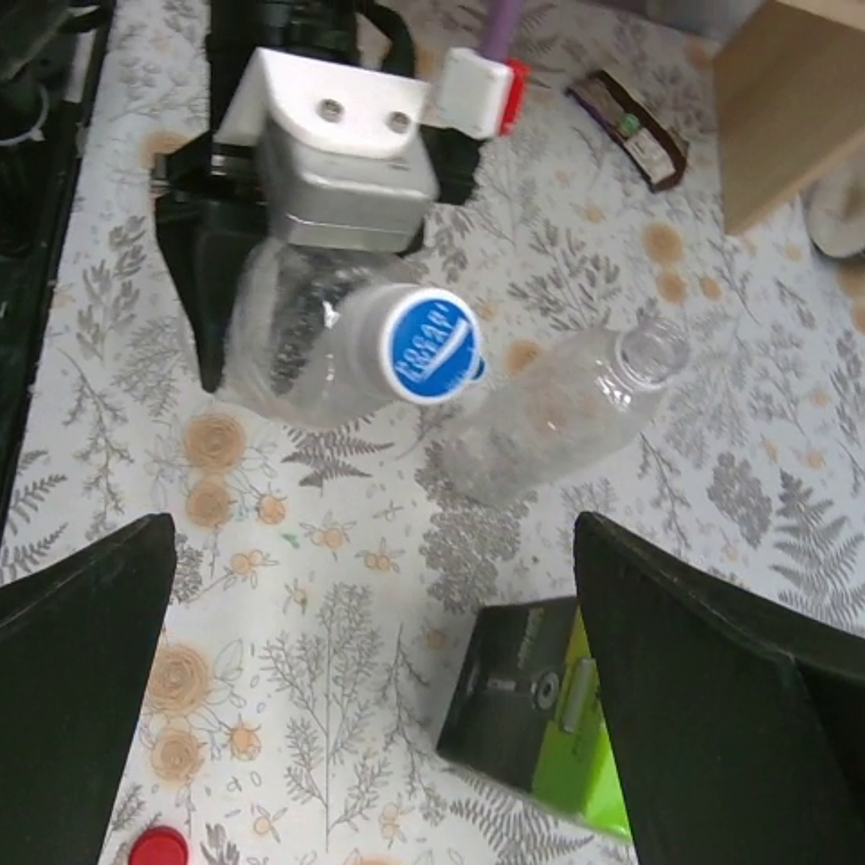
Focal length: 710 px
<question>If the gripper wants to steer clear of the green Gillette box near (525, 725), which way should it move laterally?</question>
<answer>left</answer>
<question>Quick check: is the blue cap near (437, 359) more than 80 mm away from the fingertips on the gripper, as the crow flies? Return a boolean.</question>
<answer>False</answer>
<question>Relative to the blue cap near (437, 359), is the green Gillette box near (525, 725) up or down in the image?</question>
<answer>down</answer>
